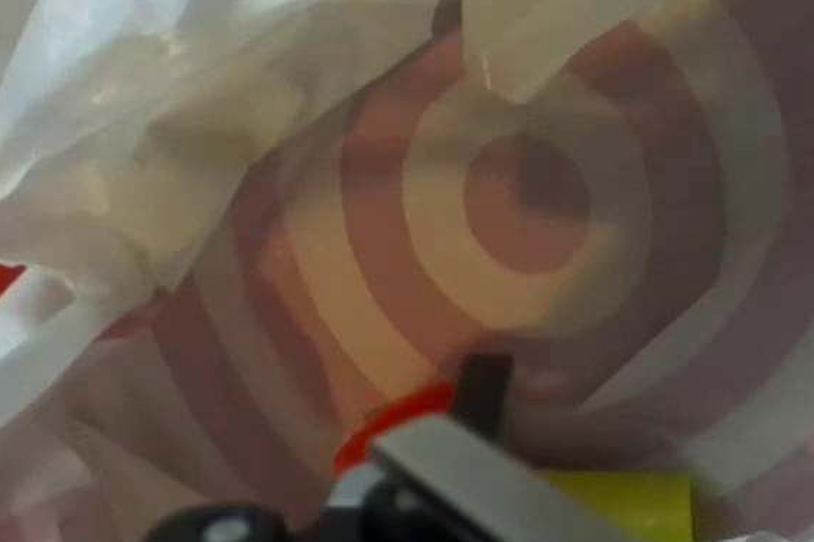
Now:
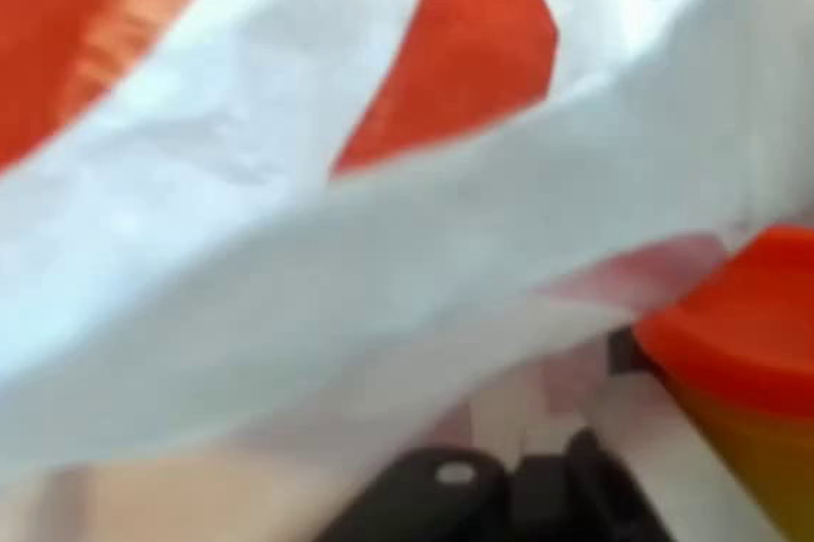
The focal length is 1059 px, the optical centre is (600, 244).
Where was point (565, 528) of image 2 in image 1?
on the gripper
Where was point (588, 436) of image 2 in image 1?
on the gripper
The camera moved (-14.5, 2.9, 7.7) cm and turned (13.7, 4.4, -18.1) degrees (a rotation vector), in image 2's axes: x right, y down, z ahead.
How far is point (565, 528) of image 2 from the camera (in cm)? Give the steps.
Same point in image 1: it moves with the camera, so can't triangulate
Estimated depth ≈ 11.6 cm
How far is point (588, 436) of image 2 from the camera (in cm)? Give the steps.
Same point in image 1: it moves with the camera, so can't triangulate
Estimated depth ≈ 12.5 cm
